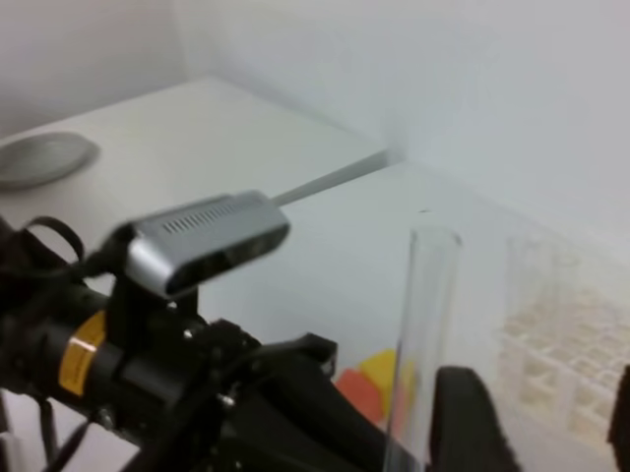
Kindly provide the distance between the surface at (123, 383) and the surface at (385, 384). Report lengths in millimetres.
~284 millimetres

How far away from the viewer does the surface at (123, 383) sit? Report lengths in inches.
It's about 10.0 inches away.

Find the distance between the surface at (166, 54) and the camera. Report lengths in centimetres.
Somewhere near 146.6 centimetres.

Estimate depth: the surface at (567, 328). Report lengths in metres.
About 0.476 metres.

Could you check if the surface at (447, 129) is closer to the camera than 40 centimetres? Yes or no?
no

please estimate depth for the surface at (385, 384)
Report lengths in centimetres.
It's 49.2 centimetres away.

